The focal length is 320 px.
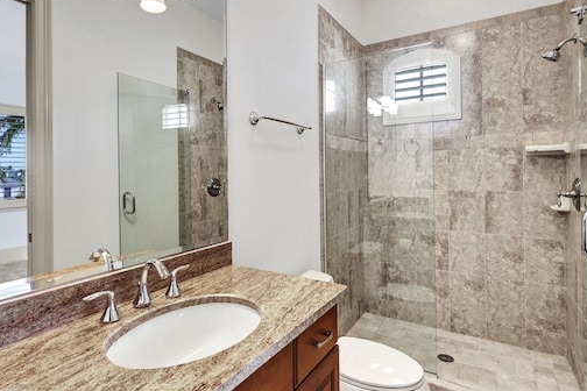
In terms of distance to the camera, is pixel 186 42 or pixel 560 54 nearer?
pixel 186 42

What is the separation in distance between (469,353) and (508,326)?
0.38 metres

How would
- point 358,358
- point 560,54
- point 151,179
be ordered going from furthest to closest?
point 560,54 → point 358,358 → point 151,179

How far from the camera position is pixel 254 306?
101cm

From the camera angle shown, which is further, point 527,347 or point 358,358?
point 527,347

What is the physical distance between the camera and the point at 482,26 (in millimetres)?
2305

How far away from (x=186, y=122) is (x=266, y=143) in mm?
487

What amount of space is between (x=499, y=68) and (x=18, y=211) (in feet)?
9.19

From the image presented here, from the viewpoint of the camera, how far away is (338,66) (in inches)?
88.7

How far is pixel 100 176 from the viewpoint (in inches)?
38.1

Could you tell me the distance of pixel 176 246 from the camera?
1234 mm

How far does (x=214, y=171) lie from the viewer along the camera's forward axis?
1.36 meters

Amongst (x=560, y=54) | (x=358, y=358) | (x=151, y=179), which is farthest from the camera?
(x=560, y=54)

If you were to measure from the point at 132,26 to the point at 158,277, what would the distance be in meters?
0.86

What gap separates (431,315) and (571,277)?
88 cm

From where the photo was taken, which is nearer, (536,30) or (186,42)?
(186,42)

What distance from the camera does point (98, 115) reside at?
0.95m

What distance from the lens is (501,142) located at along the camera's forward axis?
7.52 ft

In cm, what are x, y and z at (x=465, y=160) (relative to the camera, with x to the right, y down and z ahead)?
(132, -28, 243)

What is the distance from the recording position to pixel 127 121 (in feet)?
3.41

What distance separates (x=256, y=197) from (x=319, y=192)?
0.71 meters

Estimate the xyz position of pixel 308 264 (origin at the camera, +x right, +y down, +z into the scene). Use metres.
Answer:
(0.09, 0.44, 2.06)

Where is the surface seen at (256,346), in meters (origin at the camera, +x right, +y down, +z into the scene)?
(-0.08, 0.34, 0.75)
